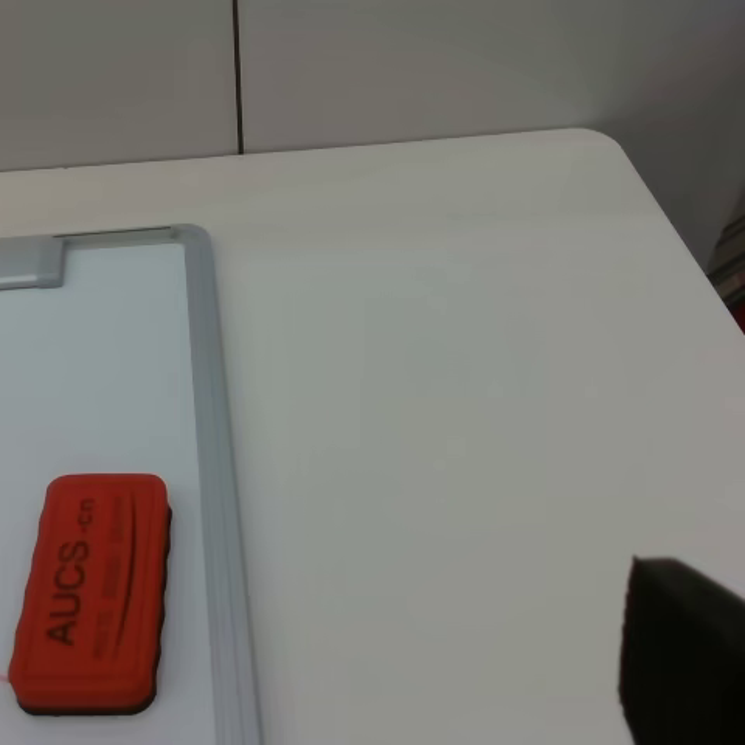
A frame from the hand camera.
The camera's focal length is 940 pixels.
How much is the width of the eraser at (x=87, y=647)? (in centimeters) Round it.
roughly 6 cm
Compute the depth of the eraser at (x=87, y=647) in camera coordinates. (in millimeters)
roughly 374 mm
